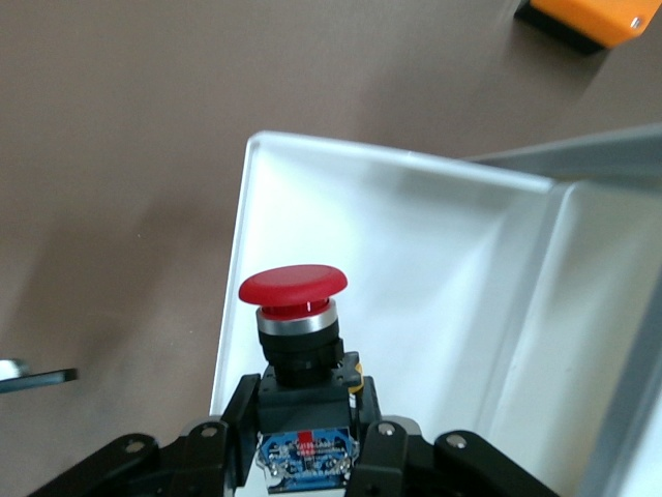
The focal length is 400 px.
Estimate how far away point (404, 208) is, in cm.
21.2
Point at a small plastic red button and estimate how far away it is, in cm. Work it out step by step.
Location: (291, 292)
Edge pixels: (241, 299), (347, 284)
Span in the image = √((347 - 241)² + (299 - 284)²) = 107 px
Physical span ≈ 3.8 cm
Distance = focal length × physical span / span in the image = 400 × 3.8 / 107 = 14.2 cm
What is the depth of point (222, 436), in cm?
11.4
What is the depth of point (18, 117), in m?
0.375
